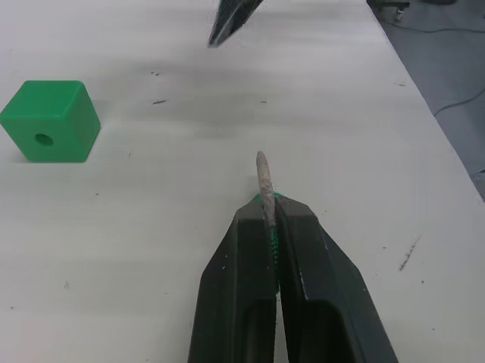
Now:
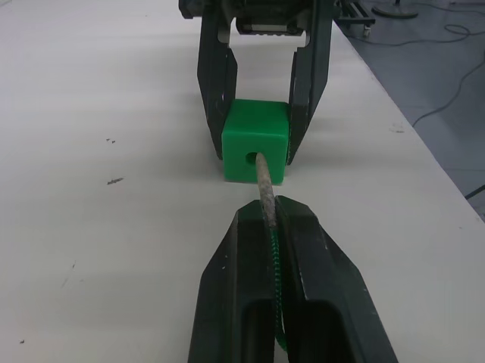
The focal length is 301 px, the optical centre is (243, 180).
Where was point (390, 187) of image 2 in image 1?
[385, 124]
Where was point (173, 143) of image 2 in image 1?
[207, 78]
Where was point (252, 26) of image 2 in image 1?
out of view
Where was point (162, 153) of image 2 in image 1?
[198, 84]
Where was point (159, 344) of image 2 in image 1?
[193, 204]
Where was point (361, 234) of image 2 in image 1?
[355, 152]
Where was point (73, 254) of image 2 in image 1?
[128, 146]
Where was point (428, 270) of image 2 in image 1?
[404, 180]
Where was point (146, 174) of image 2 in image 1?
[184, 98]
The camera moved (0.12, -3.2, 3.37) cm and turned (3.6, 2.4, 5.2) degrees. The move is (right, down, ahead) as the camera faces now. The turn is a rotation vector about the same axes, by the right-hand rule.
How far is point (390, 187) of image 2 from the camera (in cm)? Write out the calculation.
Match in image 1: (385, 124)
Lens distortion: small
Corrected for the turn = (385, 124) rotated by (-3.6, -2.4, -5.2) degrees = (364, 133)
Parallax in y = 133 − 187 = -54 px
Pixels from centre = 133 − 180 = -47 px
Depth = (focal length × move down − pixels from centre × move ahead) ÷ parallax = (301 × (-3.2) − (-47) × 3.37) ÷ (-54) = (-963.2 − (-158.39)) ÷ (-54) = -804.81 ÷ (-54) = 14.9 cm
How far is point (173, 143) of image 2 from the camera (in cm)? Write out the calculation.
Match in image 1: (207, 78)
Lens distortion: small
Corrected for the turn = (207, 78) rotated by (-3.6, -2.4, -5.2) degrees = (187, 102)
Parallax in y = 102 − 143 = -41 px
Pixels from centre = 102 − 180 = -78 px
Depth = (focal length × move down − pixels from centre × move ahead) ÷ parallax = (301 × (-3.2) − (-78) × 3.37) ÷ (-41) = (-963.2 − (-262.86)) ÷ (-41) = -700.34 ÷ (-41) = 17.1 cm
